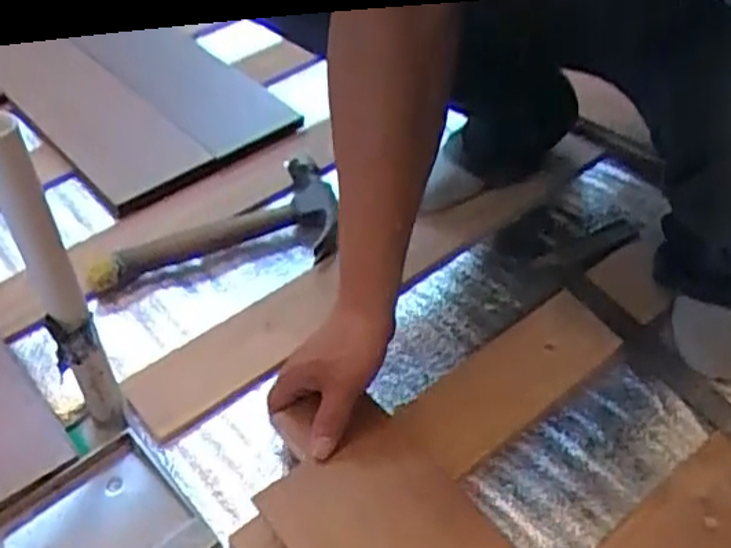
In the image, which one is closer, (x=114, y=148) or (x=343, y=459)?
(x=343, y=459)

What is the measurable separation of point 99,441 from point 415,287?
0.327 meters

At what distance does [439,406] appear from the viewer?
2.459 feet

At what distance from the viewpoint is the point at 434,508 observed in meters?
0.585

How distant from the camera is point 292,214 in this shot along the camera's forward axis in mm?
834

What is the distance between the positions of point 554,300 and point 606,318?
0.055 meters

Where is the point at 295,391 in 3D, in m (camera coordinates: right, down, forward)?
(-0.059, 0.098, 0.651)

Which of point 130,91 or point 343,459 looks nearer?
point 343,459

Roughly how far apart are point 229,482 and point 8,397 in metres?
0.213

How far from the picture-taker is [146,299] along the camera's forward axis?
31.36 inches

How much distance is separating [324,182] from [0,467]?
444mm

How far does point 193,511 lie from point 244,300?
0.239 metres

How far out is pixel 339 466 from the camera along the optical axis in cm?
61.9

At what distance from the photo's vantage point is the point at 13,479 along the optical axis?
61.7cm

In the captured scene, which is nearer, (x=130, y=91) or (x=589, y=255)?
(x=589, y=255)

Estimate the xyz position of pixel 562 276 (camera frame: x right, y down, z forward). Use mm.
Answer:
(193, 2, 776)

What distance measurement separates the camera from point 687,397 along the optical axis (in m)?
0.684

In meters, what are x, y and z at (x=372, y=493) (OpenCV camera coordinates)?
(0.005, 0.166, 0.593)

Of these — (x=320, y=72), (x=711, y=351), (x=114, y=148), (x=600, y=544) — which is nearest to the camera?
(x=600, y=544)

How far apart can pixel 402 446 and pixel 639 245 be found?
33.4 centimetres

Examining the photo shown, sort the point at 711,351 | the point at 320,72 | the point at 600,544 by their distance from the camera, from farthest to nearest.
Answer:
the point at 320,72 > the point at 711,351 > the point at 600,544

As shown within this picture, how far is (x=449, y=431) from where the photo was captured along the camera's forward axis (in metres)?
0.756

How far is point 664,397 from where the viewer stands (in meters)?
0.682
